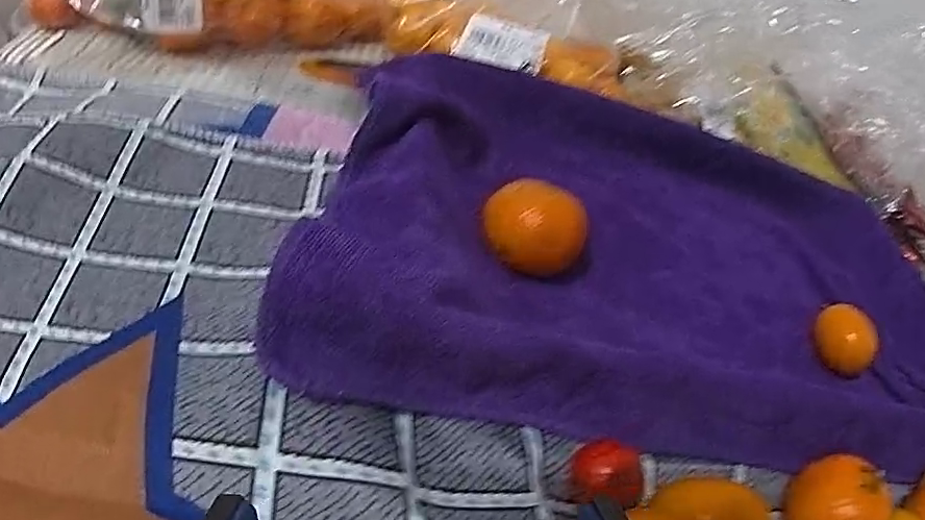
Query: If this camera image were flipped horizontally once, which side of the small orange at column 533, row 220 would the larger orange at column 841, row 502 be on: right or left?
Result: Left.
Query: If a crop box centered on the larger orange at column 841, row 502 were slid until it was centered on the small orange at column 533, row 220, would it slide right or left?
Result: Left.
